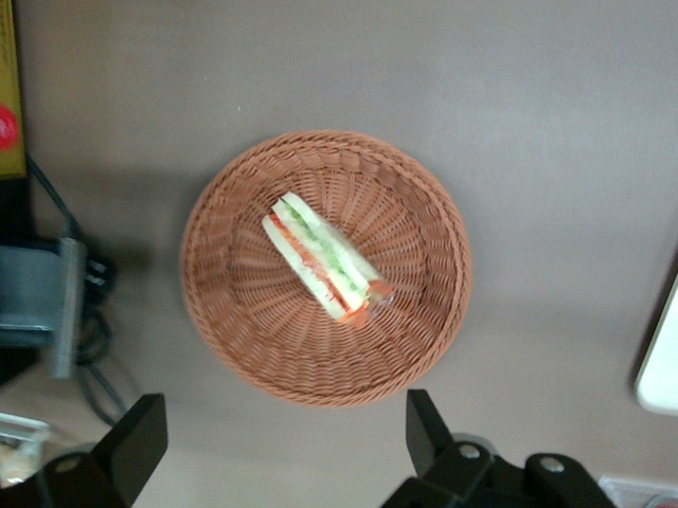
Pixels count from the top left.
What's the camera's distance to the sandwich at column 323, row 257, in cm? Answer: Estimated at 36.0 centimeters.
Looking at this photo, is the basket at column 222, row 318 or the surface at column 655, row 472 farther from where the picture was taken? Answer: My answer is the surface at column 655, row 472.
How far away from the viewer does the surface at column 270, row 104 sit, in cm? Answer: About 42.5 centimeters.
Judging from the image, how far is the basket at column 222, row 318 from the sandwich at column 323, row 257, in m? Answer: I'd say 0.162 meters.
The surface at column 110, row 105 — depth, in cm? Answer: The surface at column 110, row 105 sits about 43.1 centimeters away.
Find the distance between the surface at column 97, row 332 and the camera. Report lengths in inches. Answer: Around 19.6 inches.
